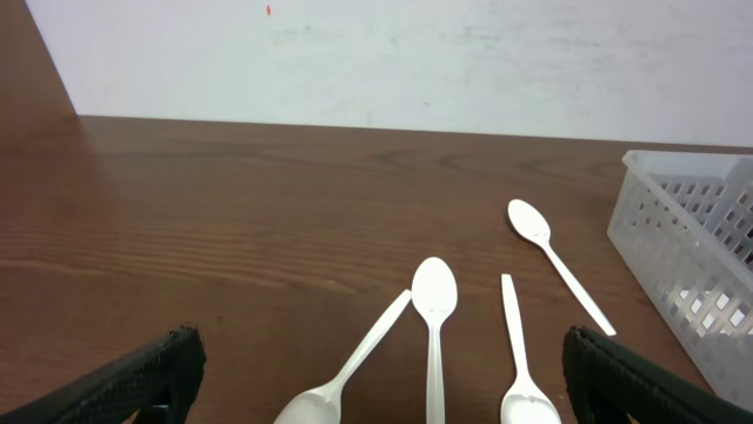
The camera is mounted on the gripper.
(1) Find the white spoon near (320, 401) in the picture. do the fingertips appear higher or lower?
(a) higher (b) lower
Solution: a
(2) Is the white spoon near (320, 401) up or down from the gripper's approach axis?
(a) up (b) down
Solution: b
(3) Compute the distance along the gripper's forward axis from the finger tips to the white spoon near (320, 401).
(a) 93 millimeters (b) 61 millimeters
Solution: a
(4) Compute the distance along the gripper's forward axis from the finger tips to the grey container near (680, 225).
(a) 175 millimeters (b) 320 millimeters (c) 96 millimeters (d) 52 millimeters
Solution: a
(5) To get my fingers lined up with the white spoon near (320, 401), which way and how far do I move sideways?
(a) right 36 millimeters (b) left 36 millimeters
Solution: b
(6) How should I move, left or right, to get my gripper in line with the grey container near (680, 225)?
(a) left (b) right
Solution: b
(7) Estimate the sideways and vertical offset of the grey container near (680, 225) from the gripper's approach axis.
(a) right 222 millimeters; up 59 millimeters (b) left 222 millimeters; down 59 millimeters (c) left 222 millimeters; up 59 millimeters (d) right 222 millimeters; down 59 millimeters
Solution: d
